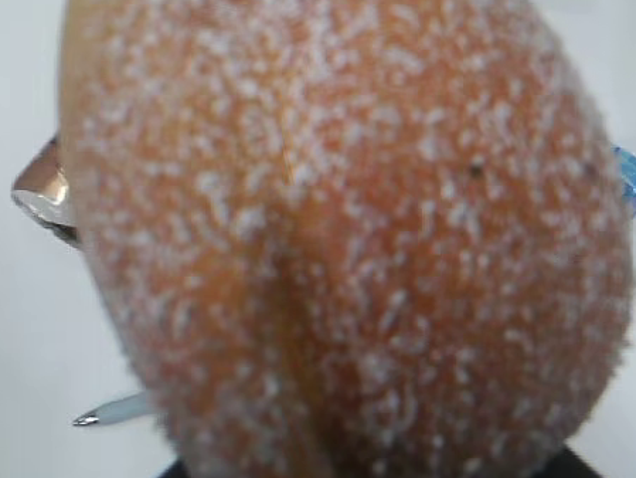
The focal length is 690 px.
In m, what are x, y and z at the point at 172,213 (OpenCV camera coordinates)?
(-0.012, -0.002, 0.060)

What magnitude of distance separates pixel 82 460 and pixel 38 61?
263mm

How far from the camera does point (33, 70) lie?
19.05 inches

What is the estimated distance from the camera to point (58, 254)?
433 millimetres

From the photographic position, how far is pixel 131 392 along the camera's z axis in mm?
392

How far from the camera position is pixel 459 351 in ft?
0.209

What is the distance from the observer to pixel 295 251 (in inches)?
2.40

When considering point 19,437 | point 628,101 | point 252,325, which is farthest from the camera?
point 19,437

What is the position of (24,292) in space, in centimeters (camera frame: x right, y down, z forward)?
(-17.4, 3.2, 43.3)

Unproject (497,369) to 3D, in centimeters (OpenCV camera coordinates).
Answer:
(1.7, 1.2, 6.5)

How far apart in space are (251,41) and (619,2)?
14.81 inches

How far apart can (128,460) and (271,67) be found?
358 millimetres

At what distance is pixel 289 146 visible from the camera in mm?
60

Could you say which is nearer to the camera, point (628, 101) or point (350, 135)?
point (350, 135)

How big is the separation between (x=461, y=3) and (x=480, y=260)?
0.080 ft

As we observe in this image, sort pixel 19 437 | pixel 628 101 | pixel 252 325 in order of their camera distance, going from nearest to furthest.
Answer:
pixel 252 325 → pixel 628 101 → pixel 19 437

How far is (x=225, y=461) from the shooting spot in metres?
0.061

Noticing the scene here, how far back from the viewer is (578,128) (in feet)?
0.224

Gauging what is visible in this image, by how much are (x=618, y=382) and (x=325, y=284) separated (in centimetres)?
29.9

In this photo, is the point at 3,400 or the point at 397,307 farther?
the point at 3,400

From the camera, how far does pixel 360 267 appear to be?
6.1 centimetres

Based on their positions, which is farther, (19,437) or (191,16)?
(19,437)

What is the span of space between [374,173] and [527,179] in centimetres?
1.5
